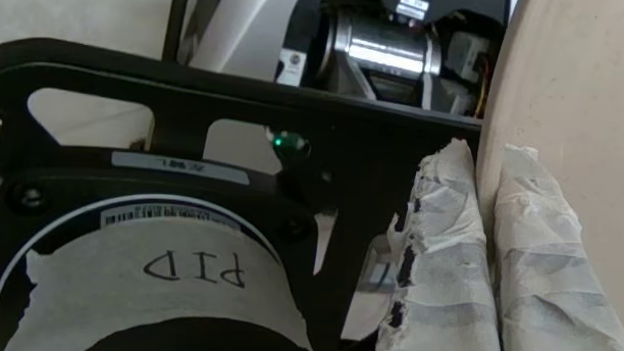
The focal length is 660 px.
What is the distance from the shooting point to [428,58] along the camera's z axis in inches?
37.75

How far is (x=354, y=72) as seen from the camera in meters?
0.912

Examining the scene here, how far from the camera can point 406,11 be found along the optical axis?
901mm

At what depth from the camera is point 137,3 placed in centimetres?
107.0

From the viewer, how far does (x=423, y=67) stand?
0.956m

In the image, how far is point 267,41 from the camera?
87.4 cm

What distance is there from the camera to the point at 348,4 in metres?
0.919
